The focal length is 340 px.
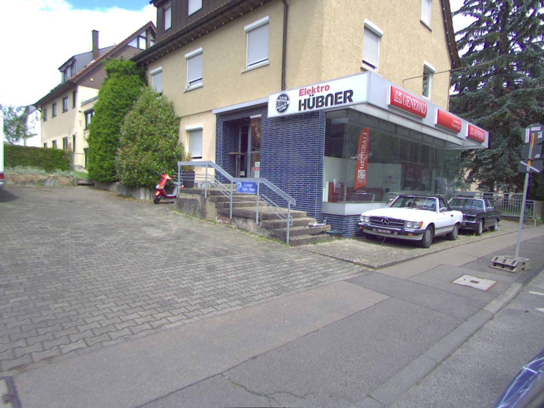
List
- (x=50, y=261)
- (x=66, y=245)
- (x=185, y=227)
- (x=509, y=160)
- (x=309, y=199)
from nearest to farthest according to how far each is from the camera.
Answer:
(x=50, y=261)
(x=66, y=245)
(x=185, y=227)
(x=309, y=199)
(x=509, y=160)

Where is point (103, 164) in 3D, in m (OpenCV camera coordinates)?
(-7.74, -1.75, 15.24)

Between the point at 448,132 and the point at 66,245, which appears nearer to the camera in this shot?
the point at 66,245

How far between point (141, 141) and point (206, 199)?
16.8ft

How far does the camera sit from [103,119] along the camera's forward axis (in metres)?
15.3

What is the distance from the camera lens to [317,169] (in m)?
9.58

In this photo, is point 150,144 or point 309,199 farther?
point 150,144

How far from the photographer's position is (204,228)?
8.76 m

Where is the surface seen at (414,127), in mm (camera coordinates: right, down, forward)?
(5033, -2591, 12012)

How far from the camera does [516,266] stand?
22.3ft

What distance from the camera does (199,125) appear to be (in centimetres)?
1356

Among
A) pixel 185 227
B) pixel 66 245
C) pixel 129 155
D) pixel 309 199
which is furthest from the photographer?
pixel 129 155

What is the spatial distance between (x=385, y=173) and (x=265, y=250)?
679 cm

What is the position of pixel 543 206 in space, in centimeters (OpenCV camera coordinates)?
(1522, 14, 1943)

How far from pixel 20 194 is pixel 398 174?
13518mm

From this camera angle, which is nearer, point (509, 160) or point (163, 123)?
point (163, 123)

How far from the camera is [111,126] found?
1521 cm

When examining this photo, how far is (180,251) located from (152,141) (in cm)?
850

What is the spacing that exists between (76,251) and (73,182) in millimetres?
12876

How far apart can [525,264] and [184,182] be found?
938 centimetres

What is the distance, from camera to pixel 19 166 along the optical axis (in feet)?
49.3

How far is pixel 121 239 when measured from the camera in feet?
22.5

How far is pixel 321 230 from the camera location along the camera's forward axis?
9.04 metres
